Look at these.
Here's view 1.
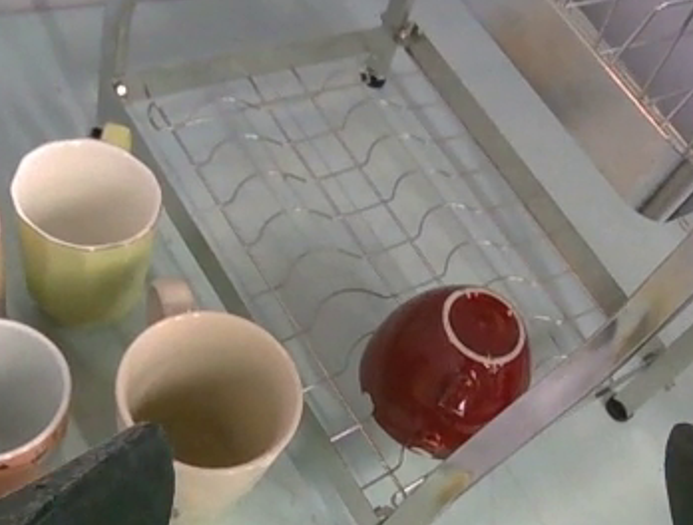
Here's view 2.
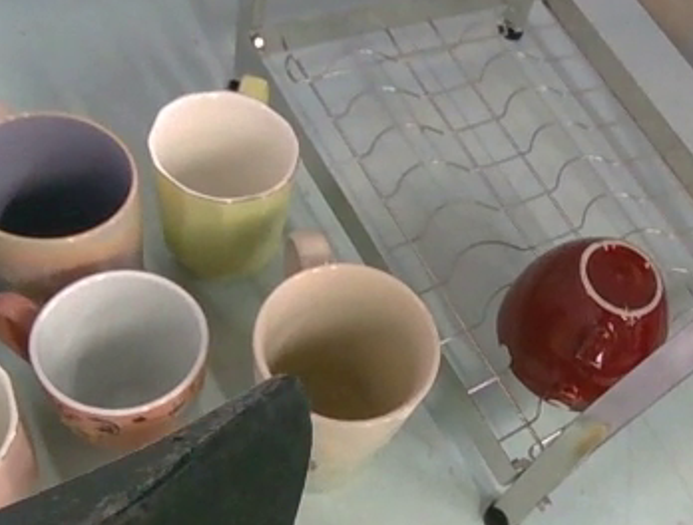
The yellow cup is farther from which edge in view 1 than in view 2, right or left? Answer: Right
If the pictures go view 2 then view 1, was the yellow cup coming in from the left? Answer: No
